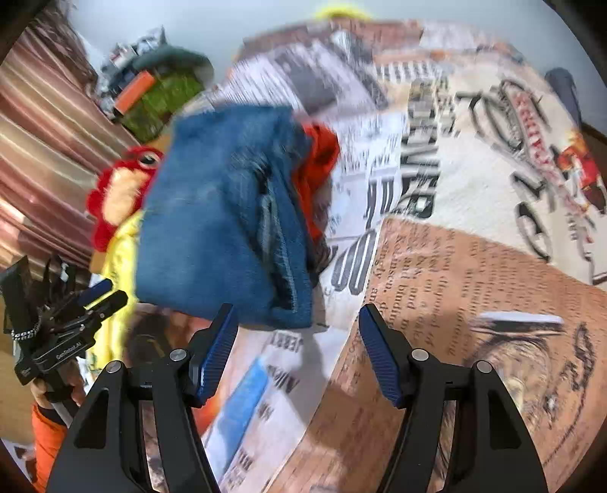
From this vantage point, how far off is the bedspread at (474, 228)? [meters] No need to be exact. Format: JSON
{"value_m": 0.13}
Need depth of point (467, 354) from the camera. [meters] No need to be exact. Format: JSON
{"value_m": 0.10}
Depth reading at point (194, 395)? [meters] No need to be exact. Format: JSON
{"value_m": 0.06}
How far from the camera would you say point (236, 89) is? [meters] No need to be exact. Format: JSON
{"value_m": 0.32}
